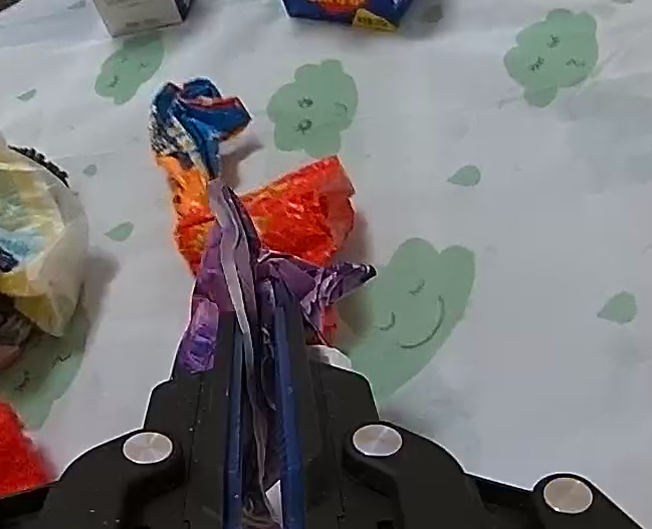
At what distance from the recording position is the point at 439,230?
9.22 inches

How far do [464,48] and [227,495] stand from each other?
26.4cm

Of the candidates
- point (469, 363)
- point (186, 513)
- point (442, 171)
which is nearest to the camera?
point (186, 513)

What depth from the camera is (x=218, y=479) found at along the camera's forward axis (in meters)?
0.076

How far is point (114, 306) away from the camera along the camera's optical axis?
24.5 cm

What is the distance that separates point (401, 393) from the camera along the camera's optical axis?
20.2cm

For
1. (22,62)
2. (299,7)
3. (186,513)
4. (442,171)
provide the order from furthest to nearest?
(22,62) > (299,7) > (442,171) > (186,513)

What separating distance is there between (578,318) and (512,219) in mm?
49

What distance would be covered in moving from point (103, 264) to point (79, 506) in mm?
206

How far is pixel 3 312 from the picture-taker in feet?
0.734

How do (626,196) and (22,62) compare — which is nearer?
(626,196)

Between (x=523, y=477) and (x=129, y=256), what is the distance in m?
0.181

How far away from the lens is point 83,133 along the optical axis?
12.27 inches

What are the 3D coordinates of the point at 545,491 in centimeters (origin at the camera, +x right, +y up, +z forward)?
(2.7, -2.9, 7.0)

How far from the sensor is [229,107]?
0.267 meters

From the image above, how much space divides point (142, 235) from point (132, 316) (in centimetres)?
4.2

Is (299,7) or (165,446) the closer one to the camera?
(165,446)

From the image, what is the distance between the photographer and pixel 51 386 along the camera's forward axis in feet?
0.745

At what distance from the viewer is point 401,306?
0.220 meters

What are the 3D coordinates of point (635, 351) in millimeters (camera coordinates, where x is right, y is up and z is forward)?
(102, -31, 185)

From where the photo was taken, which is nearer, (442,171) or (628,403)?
(628,403)

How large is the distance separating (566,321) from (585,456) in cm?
4.8

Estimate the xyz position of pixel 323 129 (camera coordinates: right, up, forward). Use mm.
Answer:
(-1, 61, 278)
